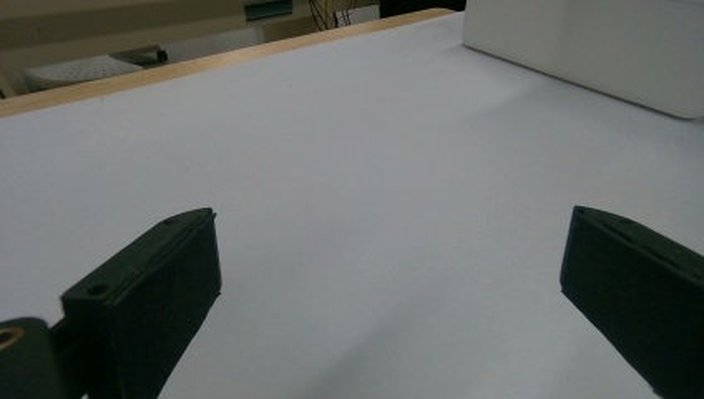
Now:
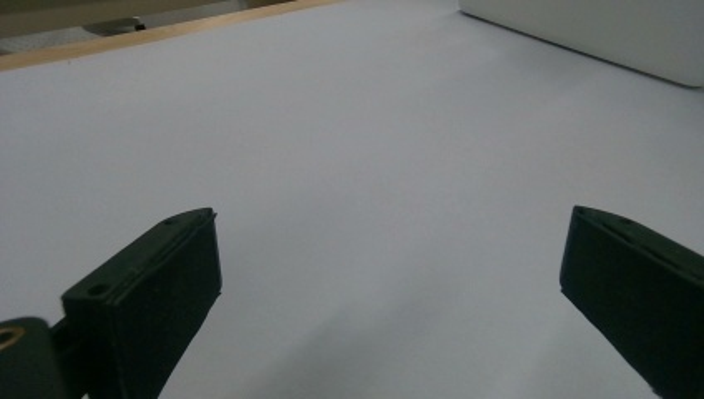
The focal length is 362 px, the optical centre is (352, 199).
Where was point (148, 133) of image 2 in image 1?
[171, 167]
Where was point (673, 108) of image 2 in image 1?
[670, 141]
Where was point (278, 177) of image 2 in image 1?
[288, 209]
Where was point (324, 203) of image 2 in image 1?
[330, 235]
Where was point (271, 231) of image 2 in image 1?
[281, 262]
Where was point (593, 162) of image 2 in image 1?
[588, 195]
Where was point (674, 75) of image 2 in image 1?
[672, 108]
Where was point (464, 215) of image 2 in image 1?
[461, 247]
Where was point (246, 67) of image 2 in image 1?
[261, 102]
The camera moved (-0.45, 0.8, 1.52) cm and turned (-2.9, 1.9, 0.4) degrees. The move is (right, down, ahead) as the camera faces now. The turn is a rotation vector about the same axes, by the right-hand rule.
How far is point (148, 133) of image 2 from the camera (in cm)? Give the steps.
Match in image 1: (171, 167)
Lens distortion: small
With the camera's turn undone = (171, 167) rotated by (2.9, -1.9, -0.4) degrees = (154, 149)
Parallax in y = 149 − 133 = 16 px
Pixels from centre = 149 − 199 = -50 px
Depth = (focal length × move down − pixels from centre × move ahead) ÷ parallax = (362 × 0.8 − (-50) × 1.52) ÷ 16 = (289.6 − (-76)) ÷ 16 = 365.6 ÷ 16 = 22.9 cm
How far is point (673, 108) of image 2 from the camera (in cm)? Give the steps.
Match in image 1: (670, 141)
Lens distortion: small
With the camera's turn undone = (670, 141) rotated by (2.9, -1.9, -0.4) degrees = (652, 122)
Parallax in x = 652 − 673 = -21 px
Pixels from centre = 652 − 352 = 300 px
Depth = (focal length × move right − pixels from centre × move ahead) ÷ parallax = (362 × (-0.45) − 300 × 1.52) ÷ (-21) = (-162.9 − 456) ÷ (-21) = -618.9 ÷ (-21) = 29.5 cm
